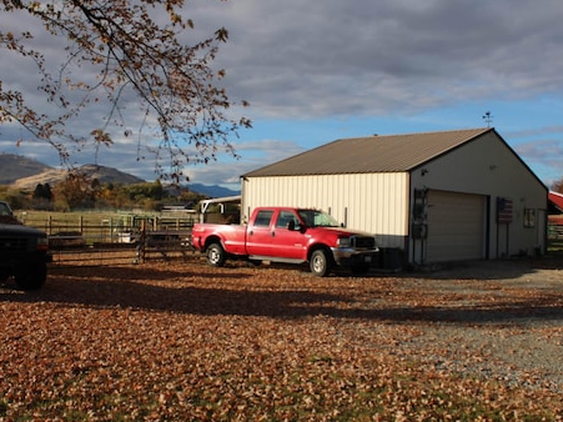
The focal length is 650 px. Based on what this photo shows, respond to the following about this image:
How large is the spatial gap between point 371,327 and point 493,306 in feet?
11.7

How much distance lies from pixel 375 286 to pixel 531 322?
496 centimetres

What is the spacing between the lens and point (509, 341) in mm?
8662

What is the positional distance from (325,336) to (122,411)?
12.8ft

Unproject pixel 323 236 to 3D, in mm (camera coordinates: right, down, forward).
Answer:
(1084, 655, 16613)

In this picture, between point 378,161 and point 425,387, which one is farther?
point 378,161

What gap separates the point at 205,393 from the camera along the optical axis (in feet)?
19.3

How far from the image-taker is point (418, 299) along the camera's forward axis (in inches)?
510

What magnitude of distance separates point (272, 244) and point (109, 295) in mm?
6006

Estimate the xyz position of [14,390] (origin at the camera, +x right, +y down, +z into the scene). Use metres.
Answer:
(-2.42, 1.62, 5.84)

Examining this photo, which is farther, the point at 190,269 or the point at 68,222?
the point at 68,222

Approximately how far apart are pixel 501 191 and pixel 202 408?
21.8 metres

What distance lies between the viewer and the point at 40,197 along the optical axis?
5758 cm

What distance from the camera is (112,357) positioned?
7.19 metres

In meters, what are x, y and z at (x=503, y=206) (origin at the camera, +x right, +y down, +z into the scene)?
(8.45, -0.16, 24.83)

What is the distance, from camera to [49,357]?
7.09 metres

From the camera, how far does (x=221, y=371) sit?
6.66 m

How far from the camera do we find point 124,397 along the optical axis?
18.7 feet

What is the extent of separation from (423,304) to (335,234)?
14.8ft

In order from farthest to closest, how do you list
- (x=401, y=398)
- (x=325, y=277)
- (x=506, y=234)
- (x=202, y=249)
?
(x=506, y=234) > (x=202, y=249) > (x=325, y=277) > (x=401, y=398)

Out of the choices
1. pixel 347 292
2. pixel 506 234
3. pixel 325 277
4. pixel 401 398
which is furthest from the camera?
pixel 506 234

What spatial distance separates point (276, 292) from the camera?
13.4 m
